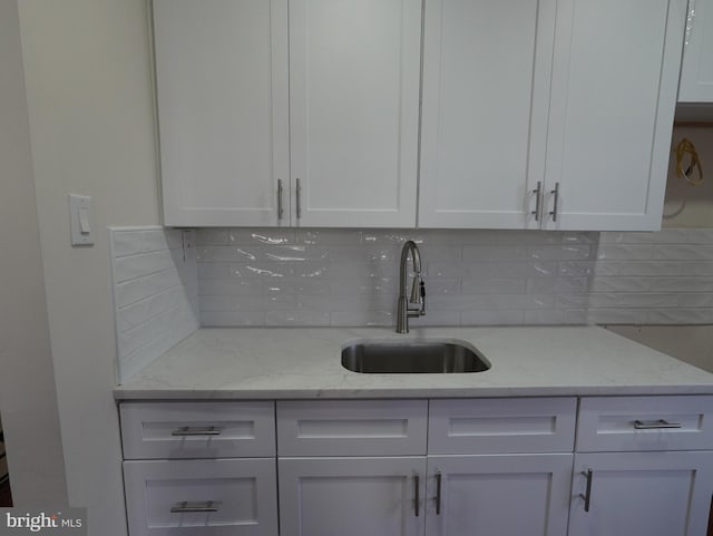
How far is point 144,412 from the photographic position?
96 centimetres

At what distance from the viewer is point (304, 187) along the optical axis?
118 centimetres

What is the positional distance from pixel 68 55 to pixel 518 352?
1582 mm

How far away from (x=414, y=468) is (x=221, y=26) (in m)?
1.54

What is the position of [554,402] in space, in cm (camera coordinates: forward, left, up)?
(100, -59, -41)

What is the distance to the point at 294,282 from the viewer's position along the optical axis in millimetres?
1514

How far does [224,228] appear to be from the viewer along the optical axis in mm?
1473

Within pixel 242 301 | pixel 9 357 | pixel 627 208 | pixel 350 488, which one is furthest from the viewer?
pixel 242 301

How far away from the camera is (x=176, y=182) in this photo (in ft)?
3.81

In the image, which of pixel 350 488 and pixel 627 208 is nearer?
pixel 350 488

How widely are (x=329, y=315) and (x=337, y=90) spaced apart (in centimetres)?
92

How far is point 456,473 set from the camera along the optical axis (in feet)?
3.32

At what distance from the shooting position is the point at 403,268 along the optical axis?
1.37 meters

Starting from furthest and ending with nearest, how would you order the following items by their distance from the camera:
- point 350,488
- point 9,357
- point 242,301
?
point 242,301, point 350,488, point 9,357

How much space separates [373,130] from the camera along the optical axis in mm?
1162

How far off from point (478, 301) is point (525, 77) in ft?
2.99

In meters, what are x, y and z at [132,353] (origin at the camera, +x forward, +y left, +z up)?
(1.00, 0.68, -0.26)

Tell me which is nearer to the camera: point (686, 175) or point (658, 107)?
point (658, 107)

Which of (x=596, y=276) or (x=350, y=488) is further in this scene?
(x=596, y=276)

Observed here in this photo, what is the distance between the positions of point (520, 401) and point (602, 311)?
0.93 m

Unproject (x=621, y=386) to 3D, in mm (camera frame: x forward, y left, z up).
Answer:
(985, -785, -350)

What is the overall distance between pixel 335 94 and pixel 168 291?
0.93 meters

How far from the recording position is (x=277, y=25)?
3.59 feet
